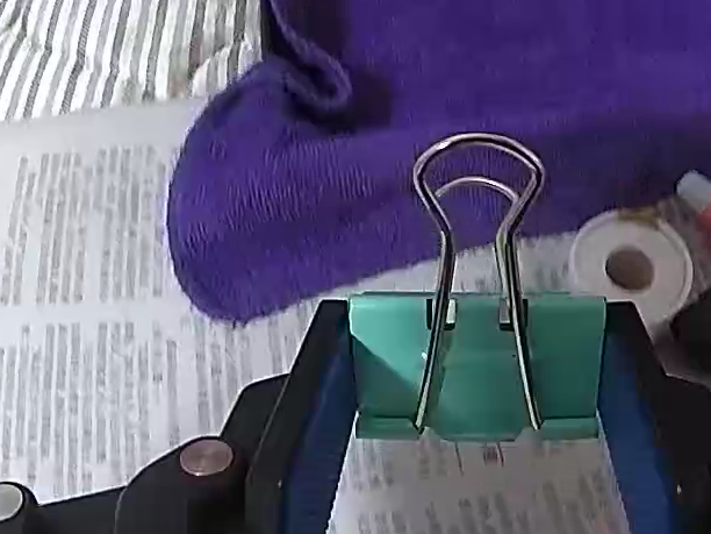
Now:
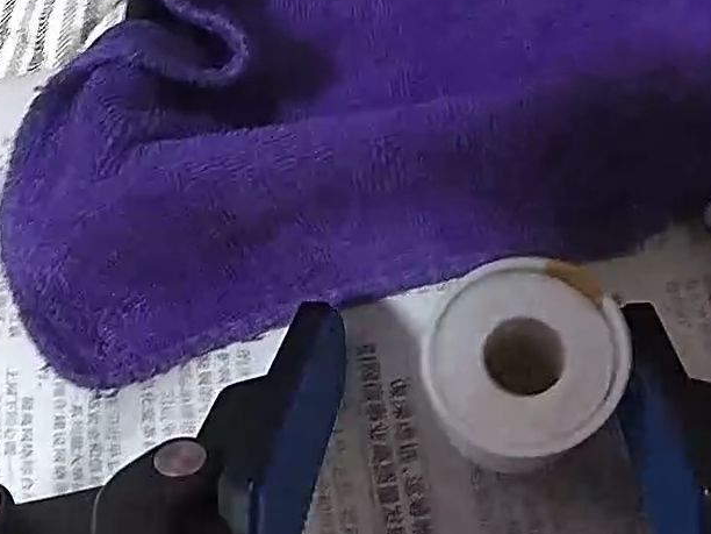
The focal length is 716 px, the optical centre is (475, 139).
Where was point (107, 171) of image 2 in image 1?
[271, 157]
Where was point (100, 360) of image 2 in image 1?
[237, 305]
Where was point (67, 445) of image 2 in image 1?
[207, 372]
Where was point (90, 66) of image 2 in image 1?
[248, 87]
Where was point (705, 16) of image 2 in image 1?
[669, 66]
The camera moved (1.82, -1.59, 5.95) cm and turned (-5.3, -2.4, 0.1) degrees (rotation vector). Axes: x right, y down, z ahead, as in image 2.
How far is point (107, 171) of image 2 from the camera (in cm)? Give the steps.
In image 1: (271, 157)
Lens distortion: too large to triangulate
Depth by eye ≈ 10.3 cm
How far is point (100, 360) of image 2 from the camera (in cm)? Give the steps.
In image 1: (237, 305)
Lens distortion: too large to triangulate
Depth by eye ≈ 11.6 cm
